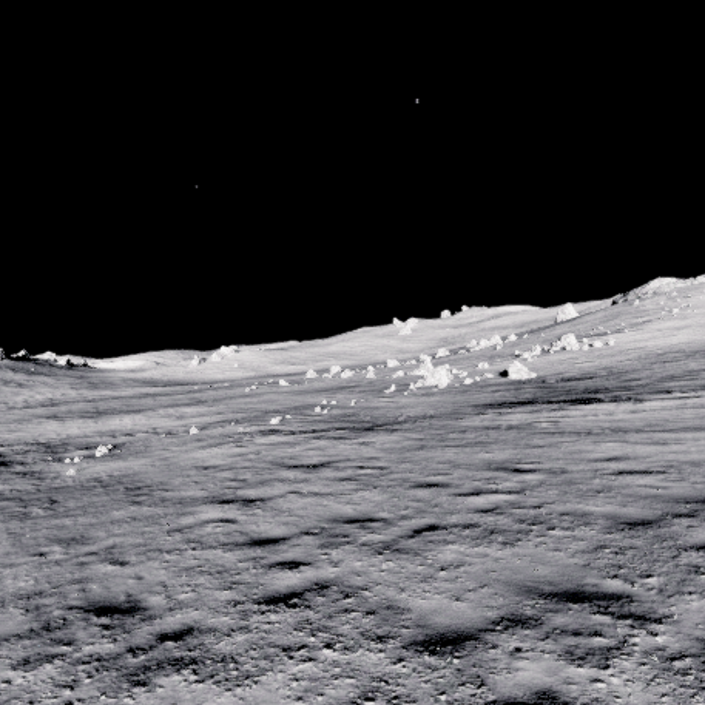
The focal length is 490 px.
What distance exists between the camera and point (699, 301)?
60688mm

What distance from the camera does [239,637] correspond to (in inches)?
222

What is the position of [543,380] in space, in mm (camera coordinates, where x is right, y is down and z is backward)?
(11807, 1708, -31720)

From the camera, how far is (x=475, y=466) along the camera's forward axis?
12.1m

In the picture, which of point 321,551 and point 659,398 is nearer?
point 321,551

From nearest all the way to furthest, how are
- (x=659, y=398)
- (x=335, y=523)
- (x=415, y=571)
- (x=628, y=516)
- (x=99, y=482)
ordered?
(x=415, y=571) < (x=628, y=516) < (x=335, y=523) < (x=99, y=482) < (x=659, y=398)

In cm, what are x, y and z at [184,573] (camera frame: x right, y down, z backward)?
(-258, 336, -756)

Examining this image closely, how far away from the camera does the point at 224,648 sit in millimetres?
5444

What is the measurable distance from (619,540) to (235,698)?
5446mm

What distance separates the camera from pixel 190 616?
6.22 metres

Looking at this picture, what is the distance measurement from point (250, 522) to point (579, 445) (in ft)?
28.5

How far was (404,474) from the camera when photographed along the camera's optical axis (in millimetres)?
12075

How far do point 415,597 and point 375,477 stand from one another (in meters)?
5.92

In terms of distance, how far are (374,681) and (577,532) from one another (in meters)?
4.26

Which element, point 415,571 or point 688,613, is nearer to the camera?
point 688,613

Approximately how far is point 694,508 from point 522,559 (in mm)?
3337

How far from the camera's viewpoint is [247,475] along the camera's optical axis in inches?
541

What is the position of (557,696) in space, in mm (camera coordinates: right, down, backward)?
(1672, 2829, -4346)

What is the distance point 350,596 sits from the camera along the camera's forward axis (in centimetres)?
634

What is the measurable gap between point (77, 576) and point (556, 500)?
8.17 metres

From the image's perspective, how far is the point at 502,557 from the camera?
7023mm

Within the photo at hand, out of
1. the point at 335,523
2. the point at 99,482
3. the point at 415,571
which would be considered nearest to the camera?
the point at 415,571

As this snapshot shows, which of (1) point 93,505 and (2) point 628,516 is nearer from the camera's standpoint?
(2) point 628,516
